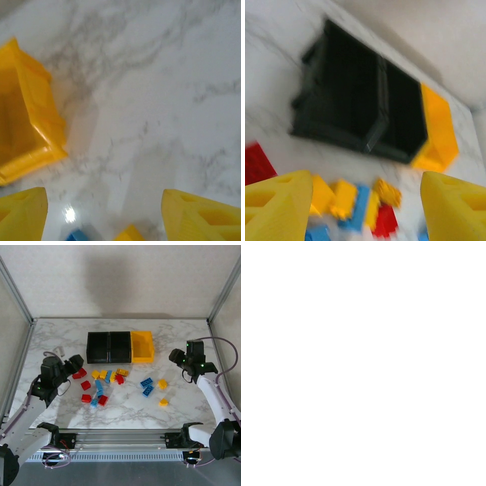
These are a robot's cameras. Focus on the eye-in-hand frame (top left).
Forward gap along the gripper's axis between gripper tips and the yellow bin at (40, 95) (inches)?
~7.9 in.
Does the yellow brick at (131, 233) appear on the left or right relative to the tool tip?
Right.
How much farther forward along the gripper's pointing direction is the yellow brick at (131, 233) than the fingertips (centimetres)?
~7.9 cm.
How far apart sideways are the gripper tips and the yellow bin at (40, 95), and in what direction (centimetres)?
9.1 cm to the left.
